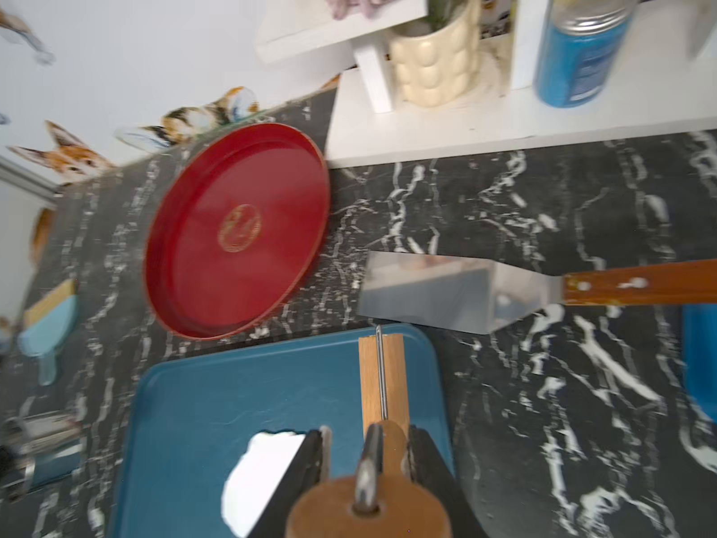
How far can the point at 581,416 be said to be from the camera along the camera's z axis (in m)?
0.23

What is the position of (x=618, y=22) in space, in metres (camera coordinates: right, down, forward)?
(0.211, -0.186, 0.239)

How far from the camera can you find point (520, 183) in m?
0.32

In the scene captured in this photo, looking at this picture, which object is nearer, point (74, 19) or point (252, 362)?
point (252, 362)

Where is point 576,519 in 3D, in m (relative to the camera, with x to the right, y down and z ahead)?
(0.163, 0.173, 0.216)

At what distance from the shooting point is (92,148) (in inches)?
24.56

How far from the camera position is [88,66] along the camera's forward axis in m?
0.49

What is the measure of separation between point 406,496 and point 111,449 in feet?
1.61

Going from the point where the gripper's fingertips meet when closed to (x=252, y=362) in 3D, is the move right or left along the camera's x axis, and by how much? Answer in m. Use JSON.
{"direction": "left", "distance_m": 0.126}

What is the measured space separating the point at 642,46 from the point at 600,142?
0.337ft

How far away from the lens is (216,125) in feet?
1.90

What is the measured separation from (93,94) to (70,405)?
1.531 feet

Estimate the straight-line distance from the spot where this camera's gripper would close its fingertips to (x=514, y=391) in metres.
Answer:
0.21

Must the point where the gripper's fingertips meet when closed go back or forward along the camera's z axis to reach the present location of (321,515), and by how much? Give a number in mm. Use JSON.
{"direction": "back", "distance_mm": 39}

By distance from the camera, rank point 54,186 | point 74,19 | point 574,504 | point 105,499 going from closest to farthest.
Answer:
point 574,504 → point 105,499 → point 74,19 → point 54,186

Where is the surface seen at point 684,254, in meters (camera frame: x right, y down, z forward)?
(0.278, -0.011, 0.247)

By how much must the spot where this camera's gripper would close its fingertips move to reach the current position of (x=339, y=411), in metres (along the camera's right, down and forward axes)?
(-0.023, 0.081, 0.205)

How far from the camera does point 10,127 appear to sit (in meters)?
0.58

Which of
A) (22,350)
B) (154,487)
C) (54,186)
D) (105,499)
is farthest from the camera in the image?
(54,186)

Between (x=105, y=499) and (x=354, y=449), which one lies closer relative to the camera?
(x=354, y=449)

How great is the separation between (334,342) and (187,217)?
32.9 centimetres

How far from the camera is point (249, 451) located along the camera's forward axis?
0.32 m

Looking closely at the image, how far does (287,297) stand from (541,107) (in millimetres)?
344

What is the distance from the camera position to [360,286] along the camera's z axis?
343 mm

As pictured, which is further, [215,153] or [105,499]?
[215,153]

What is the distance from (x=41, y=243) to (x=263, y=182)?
528mm

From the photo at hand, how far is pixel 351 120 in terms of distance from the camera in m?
0.41
